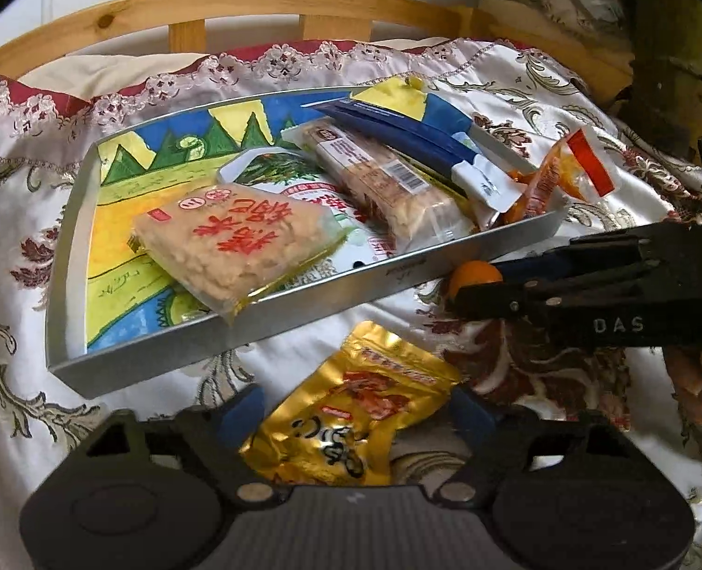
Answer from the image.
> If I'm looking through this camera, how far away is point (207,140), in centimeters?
approx. 28.9 centimeters
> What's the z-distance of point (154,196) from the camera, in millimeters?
approx. 239 millimeters
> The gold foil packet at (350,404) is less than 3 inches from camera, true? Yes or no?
no
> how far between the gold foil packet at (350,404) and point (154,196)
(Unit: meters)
approx. 0.223 meters
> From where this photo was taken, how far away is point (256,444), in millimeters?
approx. 125 millimeters
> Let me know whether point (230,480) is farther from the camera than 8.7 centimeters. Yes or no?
no
